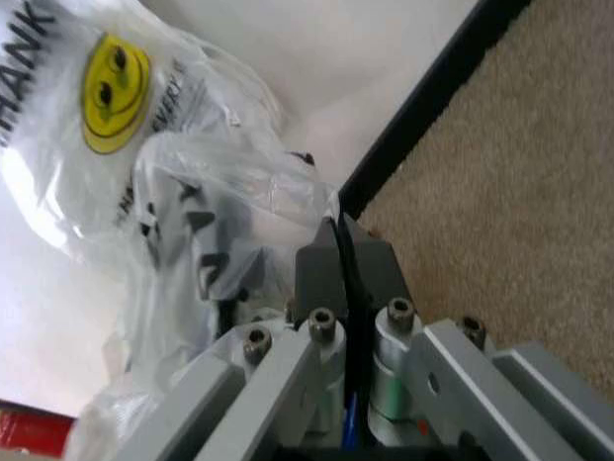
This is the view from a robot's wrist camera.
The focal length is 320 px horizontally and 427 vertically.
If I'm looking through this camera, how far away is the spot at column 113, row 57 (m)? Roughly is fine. I'd estimate 0.36 m.
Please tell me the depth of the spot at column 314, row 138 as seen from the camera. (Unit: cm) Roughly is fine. Looks like 46 cm.
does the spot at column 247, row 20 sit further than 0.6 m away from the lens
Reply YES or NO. NO.
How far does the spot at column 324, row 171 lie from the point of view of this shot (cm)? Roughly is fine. Roughly 49 cm.
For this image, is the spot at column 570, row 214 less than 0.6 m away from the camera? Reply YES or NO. YES.
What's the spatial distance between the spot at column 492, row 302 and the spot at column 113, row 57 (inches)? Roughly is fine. Around 18 in, point to point.
